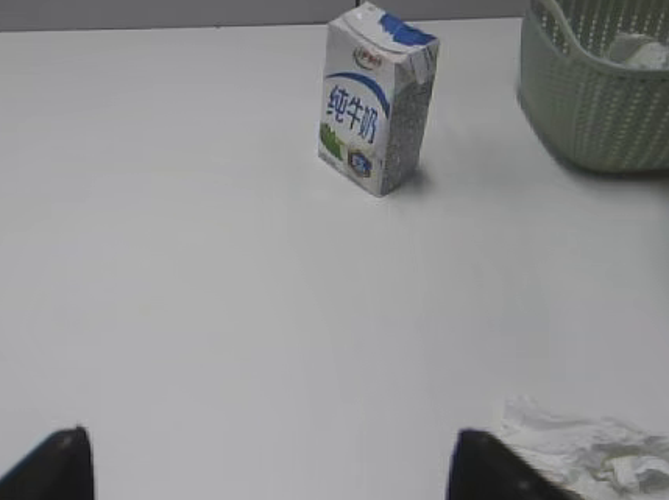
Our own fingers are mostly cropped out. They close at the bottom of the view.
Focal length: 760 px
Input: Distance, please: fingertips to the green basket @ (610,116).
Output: 18 inches.
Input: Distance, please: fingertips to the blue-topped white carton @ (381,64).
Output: 15 inches.
